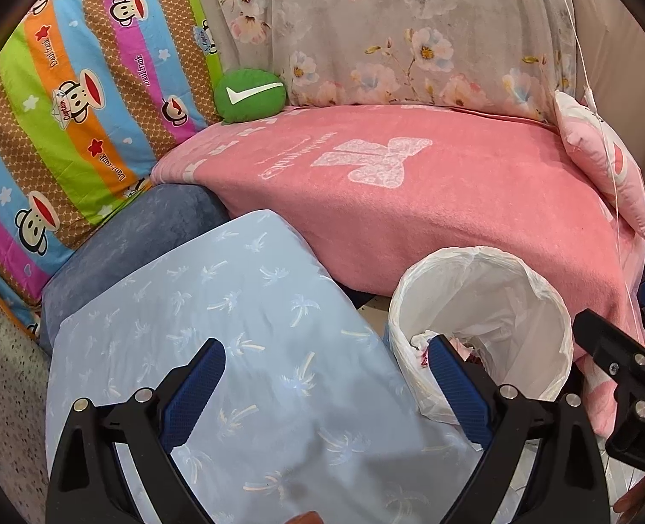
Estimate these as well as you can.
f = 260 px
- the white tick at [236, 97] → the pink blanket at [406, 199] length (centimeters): 105.6
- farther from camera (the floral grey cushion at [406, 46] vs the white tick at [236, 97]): white tick
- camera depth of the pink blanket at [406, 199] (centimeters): 40.7
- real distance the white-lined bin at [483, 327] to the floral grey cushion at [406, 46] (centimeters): 91.7
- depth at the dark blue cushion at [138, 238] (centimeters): 63.1
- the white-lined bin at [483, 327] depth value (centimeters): 39.8
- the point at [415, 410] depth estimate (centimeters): 21.6
